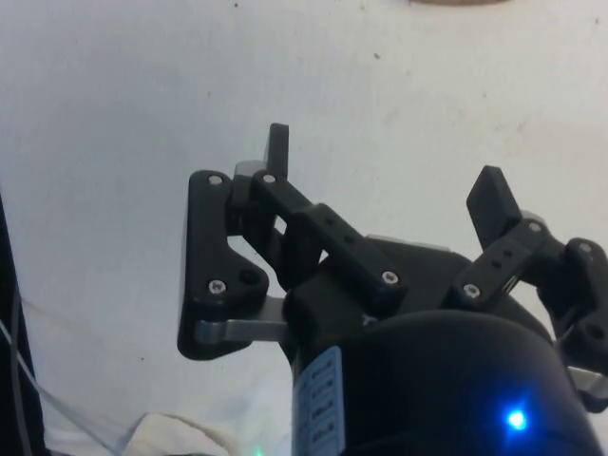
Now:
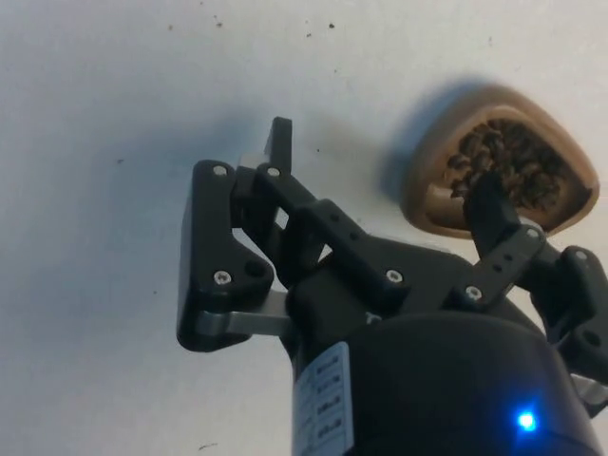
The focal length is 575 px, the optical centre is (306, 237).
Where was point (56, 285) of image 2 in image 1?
[137, 91]
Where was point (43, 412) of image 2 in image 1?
[133, 219]
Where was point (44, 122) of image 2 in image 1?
out of view
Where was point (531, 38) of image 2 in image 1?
out of view
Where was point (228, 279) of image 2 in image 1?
moved
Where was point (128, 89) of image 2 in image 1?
out of view
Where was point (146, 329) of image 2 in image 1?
[207, 132]
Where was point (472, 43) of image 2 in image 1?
out of view
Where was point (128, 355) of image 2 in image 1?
[195, 159]
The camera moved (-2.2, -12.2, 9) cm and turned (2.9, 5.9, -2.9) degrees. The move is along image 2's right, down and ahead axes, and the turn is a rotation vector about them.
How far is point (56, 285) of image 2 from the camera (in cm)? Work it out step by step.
Match in image 1: (137, 91)
Lens distortion: small
Without the rotation = (137, 91) rotated by (-2.9, -5.9, 2.9) degrees = (80, 107)
Parallax in y = 107 - 285 = -178 px
Pixels from centre = 107 - 237 = -130 px
Depth = (focal length * move down - pixels from centre * move ahead) / parallax = (575 * (-12.2) - (-130) * 9) / (-178) = (-7015 - (-1170)) / (-178) = -5845 / (-178) = 32.8 cm
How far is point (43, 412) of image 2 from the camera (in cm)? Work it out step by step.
Match in image 1: (133, 219)
Lens distortion: small
Without the rotation = (133, 219) rotated by (-2.9, -5.9, 2.9) degrees = (67, 237)
Parallax in y = 237 - 412 = -175 px
Pixels from centre = 237 - 237 = 0 px
Depth = (focal length * move down - pixels from centre * move ahead) / parallax = (575 * (-12.2) - 0 * 9) / (-175) = (-7015 - 0) / (-175) = -7015 / (-175) = 40.1 cm
